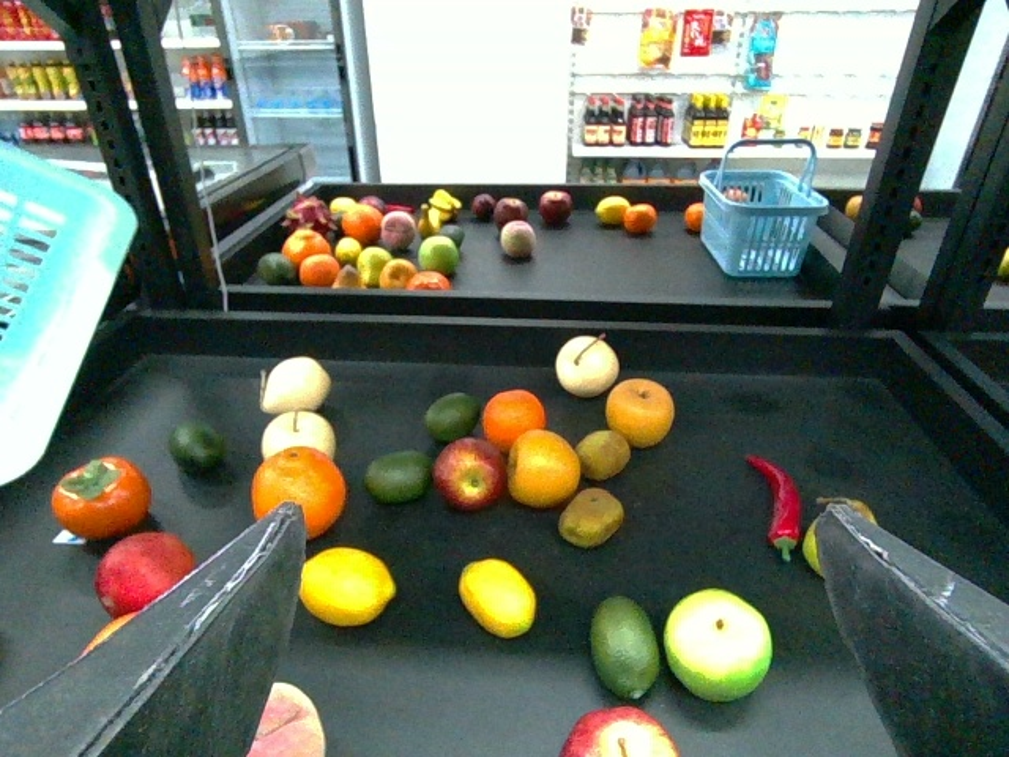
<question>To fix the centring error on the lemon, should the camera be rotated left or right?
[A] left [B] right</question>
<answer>A</answer>
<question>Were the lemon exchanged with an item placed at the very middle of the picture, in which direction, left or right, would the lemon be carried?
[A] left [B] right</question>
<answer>B</answer>
